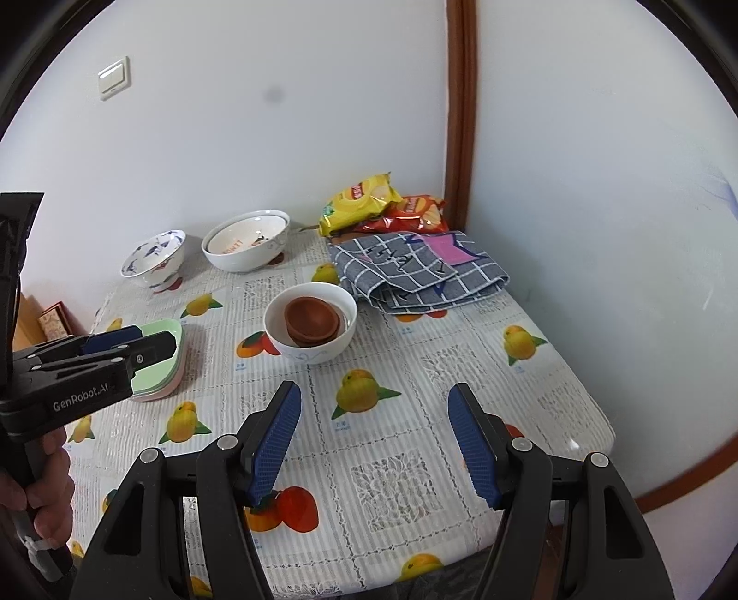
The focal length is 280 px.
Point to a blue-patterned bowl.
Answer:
(155, 259)

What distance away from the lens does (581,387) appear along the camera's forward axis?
316mm

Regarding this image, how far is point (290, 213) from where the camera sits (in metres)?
0.643

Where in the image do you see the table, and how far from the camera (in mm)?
(553,393), 316 mm

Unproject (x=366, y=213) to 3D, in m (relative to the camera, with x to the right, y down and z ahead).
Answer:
(-0.017, -0.204, 0.546)

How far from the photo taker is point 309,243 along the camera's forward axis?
23.53 inches

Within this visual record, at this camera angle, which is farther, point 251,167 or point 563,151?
point 251,167

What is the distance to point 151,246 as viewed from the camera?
0.522 metres

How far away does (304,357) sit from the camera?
32.6cm

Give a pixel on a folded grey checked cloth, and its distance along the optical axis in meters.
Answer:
[415, 267], 0.473 meters

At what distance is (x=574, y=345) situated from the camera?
46.0 cm

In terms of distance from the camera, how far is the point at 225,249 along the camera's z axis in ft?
1.825

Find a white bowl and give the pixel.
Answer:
(343, 332)

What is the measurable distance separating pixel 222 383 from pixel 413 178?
2.111ft

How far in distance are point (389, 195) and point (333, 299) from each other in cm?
26.3

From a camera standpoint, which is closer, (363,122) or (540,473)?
(540,473)

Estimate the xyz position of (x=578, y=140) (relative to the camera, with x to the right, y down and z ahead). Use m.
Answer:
(0.341, -0.293, 0.316)

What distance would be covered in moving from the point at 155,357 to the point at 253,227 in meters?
0.527

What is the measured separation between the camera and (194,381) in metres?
0.343

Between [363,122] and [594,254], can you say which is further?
[363,122]

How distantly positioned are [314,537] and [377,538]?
6.2 centimetres
